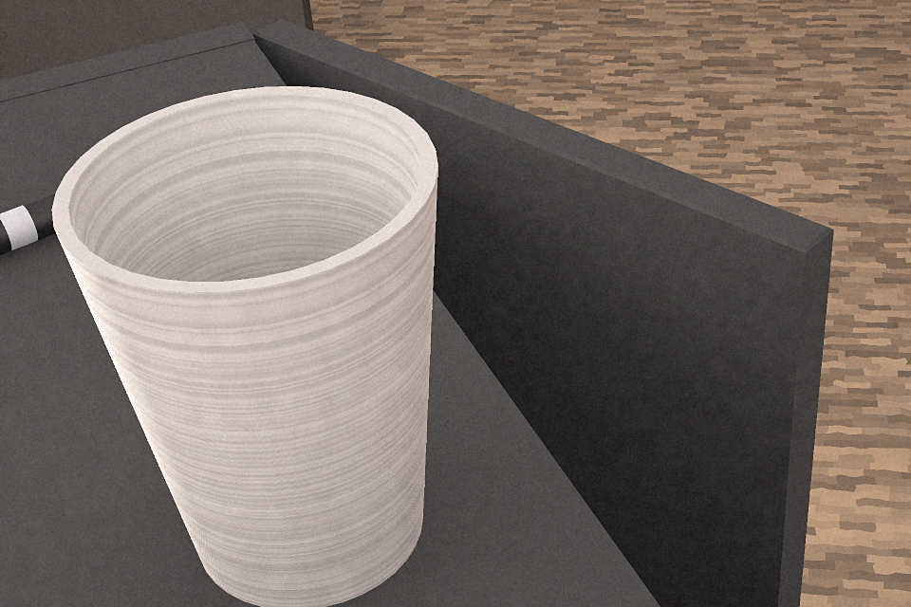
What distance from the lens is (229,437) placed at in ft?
0.889

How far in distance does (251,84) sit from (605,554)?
0.243 metres

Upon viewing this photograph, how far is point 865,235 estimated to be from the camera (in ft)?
8.871

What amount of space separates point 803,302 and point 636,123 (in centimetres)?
272.3

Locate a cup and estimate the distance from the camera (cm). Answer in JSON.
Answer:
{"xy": [279, 359], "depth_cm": 25.8}

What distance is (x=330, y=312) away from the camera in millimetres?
255

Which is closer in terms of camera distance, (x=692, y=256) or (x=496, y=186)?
(x=692, y=256)

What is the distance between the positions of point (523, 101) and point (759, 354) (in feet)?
9.228

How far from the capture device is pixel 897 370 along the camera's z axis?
2.396 metres

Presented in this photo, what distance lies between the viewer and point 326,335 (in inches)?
10.16

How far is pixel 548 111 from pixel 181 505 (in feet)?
9.532

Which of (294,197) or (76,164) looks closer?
(76,164)

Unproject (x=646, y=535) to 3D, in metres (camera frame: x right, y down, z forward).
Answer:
(0.066, 0.080, 0.510)

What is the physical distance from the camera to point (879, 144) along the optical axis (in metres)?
2.952

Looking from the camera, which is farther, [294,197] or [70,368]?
[70,368]

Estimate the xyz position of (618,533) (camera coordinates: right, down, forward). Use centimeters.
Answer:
(5.7, 8.1, 52.2)

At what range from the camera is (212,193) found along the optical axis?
0.308 m

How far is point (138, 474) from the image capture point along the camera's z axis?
34.5 cm
